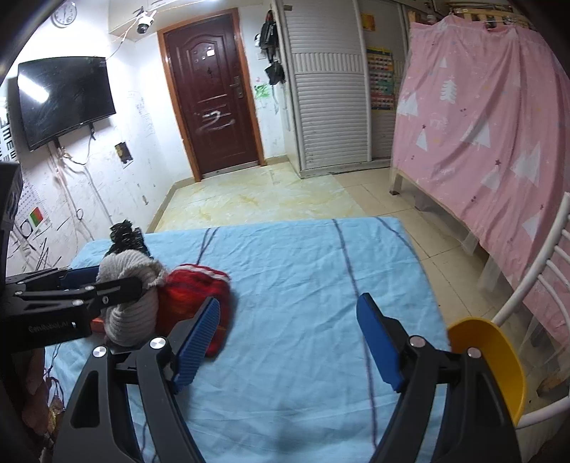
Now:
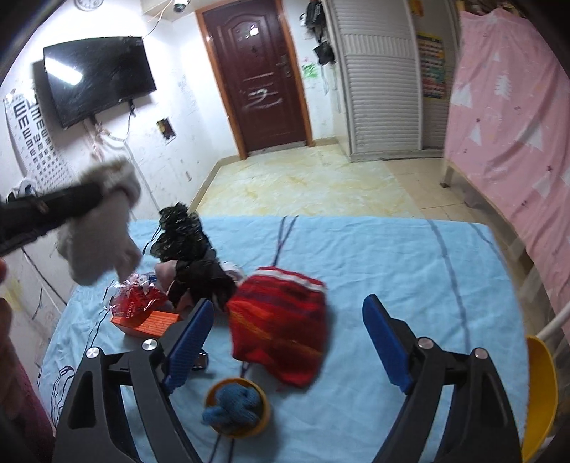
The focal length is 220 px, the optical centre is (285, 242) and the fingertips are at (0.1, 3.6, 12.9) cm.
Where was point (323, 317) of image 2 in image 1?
[226, 301]
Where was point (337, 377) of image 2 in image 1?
[238, 348]
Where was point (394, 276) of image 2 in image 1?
[292, 267]
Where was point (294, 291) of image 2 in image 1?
[201, 279]
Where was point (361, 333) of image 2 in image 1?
[257, 313]
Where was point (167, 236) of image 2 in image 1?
[115, 247]
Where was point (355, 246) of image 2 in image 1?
[261, 246]
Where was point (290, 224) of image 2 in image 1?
[212, 234]
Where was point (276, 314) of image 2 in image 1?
[186, 296]
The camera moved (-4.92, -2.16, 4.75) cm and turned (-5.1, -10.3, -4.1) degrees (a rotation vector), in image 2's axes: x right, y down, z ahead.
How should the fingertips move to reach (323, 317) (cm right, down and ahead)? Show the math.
In image 1: (226, 301)
Lens distortion: too large to triangulate
Depth by eye ≈ 13.7 cm
Right of the camera ≈ 2.5 cm
Down from the camera ≈ 4.9 cm
Offset = (right, down, depth) - fingertips = (2.5, 4.9, 13.7) - (0.1, 3.6, 12.9) = (2.4, 1.3, 0.8) cm
If I closed now, would that point be between the fingertips? maybe
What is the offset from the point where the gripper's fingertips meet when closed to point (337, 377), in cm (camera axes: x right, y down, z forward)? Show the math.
In image 1: (238, 348)
Lens distortion: too large to triangulate
Depth by eye ≈ 12.4 cm
Right of the camera ≈ 3.4 cm
Down from the camera ≈ 9.0 cm
Offset = (right, down, depth) - fingertips = (3.4, 9.0, 12.4) - (0.1, 3.6, 12.9) = (3.3, 5.4, -0.5) cm
If I closed now, would that point be between the fingertips? no
